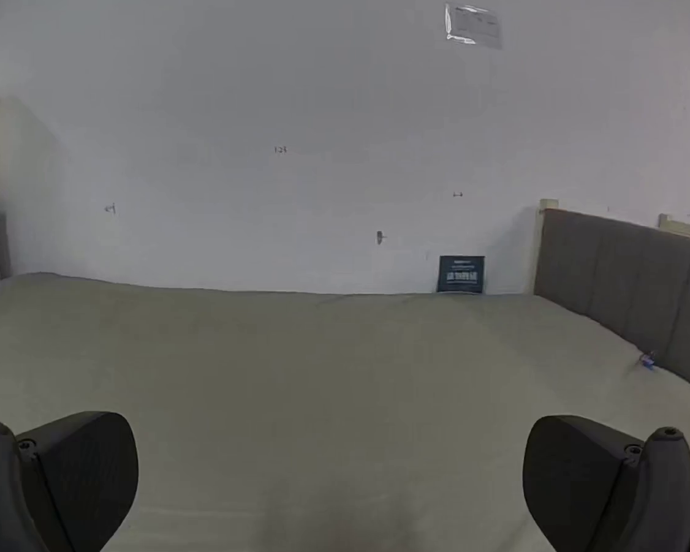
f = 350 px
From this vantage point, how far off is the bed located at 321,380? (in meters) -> approx. 0.633 m
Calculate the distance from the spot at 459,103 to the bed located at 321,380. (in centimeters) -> approx. 101.5 cm
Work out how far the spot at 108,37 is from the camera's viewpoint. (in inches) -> approx. 35.4 in
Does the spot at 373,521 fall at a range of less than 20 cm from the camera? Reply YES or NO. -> NO
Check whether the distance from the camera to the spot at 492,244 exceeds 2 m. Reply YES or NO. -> NO
